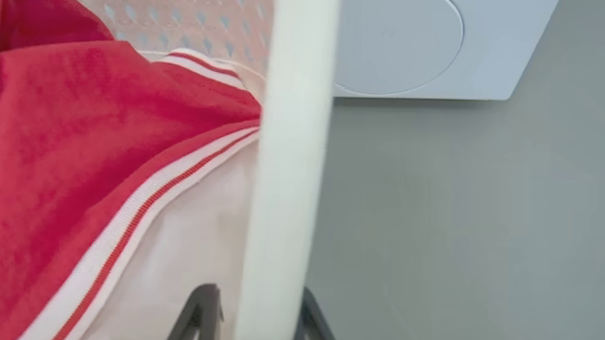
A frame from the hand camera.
**Point (107, 178) from point (139, 271), distance in cm?**
3.8cm.

**camera to point (107, 178) distance pls
Report lengths in cm.**
15.0cm.

**Let me know the depth of point (192, 25). Report lengths in cm.**
20.8cm.

**Of point (96, 143) and point (139, 271), which lies nearer to the camera?**
Point (139, 271).

**Report the point-to-point distance between point (58, 217) and point (192, 25). Report lengths in cm.**
10.5cm.

